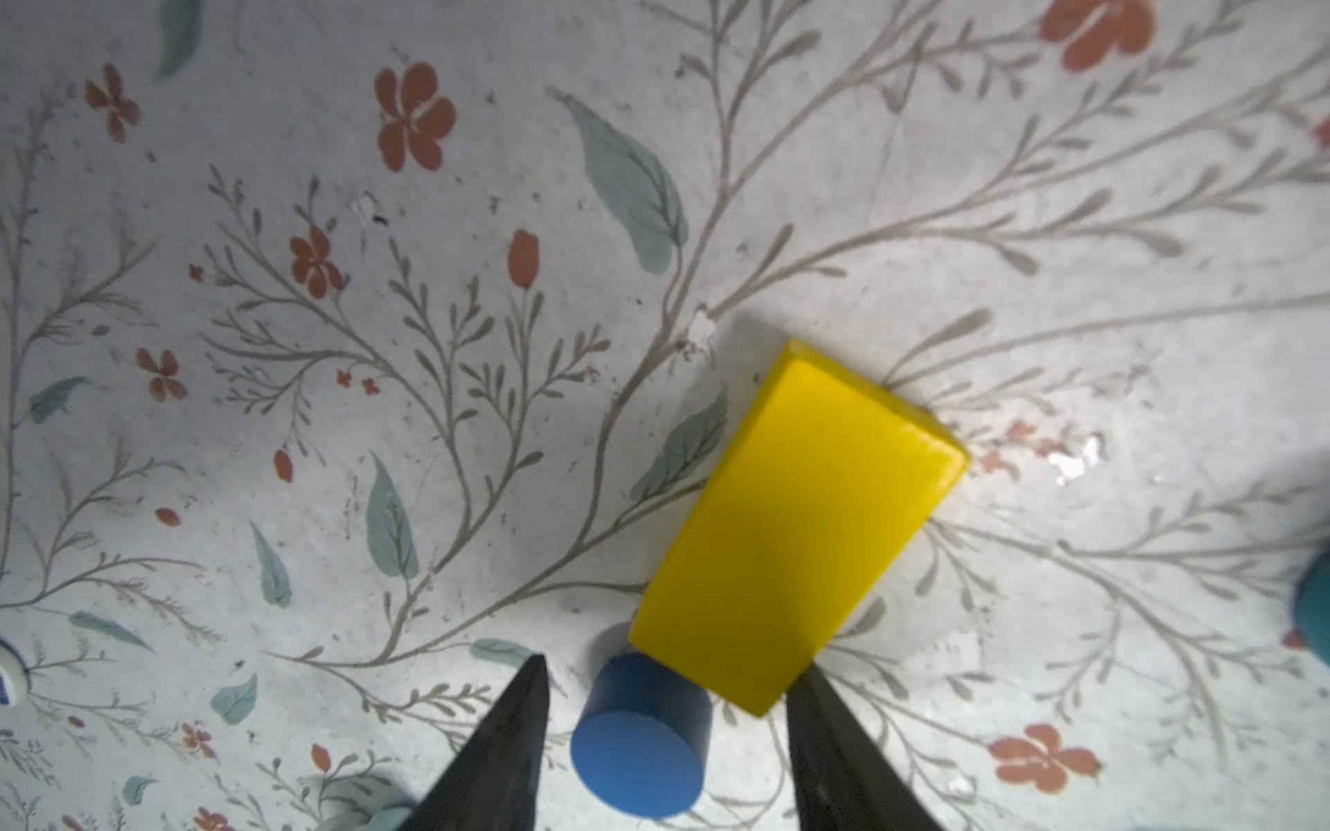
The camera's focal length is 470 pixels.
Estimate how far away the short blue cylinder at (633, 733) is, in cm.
9.8
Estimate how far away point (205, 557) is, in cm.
13.3
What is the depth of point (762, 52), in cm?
7.0
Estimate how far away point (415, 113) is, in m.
0.083
